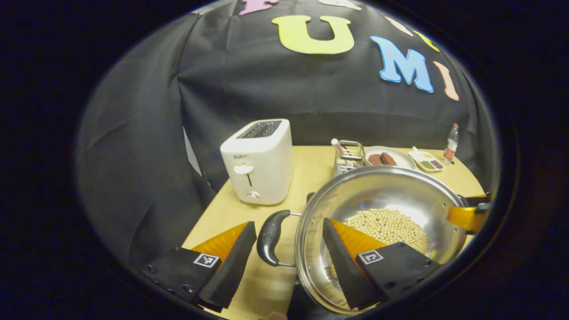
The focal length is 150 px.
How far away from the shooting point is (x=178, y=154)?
0.505 metres

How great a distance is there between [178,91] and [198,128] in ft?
0.838

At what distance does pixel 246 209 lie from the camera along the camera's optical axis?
0.349 meters

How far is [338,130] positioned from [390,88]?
0.342 meters

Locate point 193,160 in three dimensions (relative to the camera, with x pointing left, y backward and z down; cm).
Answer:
(50.5, -66.6, -0.7)

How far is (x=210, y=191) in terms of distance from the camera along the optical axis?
2.370 ft

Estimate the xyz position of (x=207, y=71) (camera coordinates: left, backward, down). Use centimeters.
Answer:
(35.4, -45.5, -46.6)

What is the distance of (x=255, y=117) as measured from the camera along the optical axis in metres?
0.583

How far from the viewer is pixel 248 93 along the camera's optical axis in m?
0.520

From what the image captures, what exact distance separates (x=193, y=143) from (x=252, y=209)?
0.604 m

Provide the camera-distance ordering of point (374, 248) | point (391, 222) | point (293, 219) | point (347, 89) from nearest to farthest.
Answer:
1. point (374, 248)
2. point (391, 222)
3. point (293, 219)
4. point (347, 89)

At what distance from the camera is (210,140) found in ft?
2.184

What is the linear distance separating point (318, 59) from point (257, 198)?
0.596 meters

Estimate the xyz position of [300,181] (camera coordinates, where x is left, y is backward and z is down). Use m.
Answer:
(-0.049, -0.439, 0.072)

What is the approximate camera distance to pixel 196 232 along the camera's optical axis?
269 millimetres

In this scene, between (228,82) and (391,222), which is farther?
(228,82)

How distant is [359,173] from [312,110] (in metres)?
0.408

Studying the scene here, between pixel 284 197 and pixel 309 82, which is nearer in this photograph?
pixel 284 197

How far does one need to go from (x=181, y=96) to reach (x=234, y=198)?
61.3cm

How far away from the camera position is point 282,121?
1.360 feet

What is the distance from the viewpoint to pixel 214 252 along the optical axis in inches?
3.02

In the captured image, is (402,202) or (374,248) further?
(402,202)

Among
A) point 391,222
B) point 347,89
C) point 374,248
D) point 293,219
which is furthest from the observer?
point 347,89
